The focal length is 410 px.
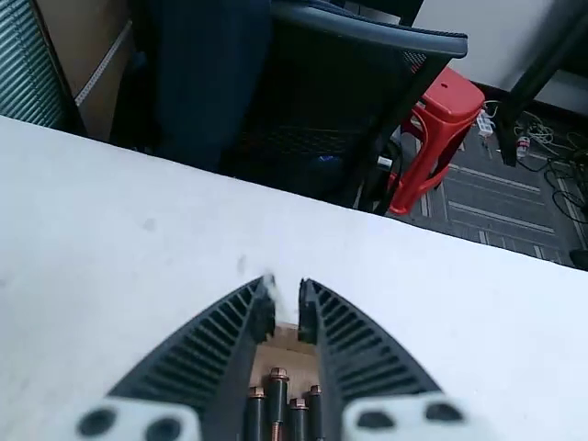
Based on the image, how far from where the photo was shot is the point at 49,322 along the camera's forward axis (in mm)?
368

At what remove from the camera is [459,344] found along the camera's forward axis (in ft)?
1.487

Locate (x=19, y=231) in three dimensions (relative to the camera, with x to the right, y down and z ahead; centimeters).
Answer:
(-27.7, 1.1, 40.9)

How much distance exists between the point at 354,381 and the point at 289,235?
1.304 feet

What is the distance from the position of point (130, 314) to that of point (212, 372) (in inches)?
13.08

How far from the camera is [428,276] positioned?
0.495 meters

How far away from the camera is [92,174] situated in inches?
18.52

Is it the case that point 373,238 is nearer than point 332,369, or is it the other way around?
point 332,369

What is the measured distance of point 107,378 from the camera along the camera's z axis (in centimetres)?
35.4

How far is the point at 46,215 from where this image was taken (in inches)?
16.79

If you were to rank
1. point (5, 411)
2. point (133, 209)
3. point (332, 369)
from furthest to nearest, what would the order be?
point (133, 209), point (5, 411), point (332, 369)

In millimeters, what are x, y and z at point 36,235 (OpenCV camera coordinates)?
(-262, 15, 411)

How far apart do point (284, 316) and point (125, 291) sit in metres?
0.156

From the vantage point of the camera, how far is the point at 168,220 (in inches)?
17.97

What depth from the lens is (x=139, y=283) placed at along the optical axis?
16.06 inches

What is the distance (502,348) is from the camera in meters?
0.464

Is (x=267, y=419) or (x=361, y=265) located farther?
(x=361, y=265)

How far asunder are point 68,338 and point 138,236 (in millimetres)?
118

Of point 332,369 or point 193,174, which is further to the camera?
point 193,174

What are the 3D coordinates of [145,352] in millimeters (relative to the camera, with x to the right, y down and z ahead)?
(-140, 118, 373)

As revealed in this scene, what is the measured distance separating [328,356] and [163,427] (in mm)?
39

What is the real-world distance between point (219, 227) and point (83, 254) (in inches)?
5.42

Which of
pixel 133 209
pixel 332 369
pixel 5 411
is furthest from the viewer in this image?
pixel 133 209
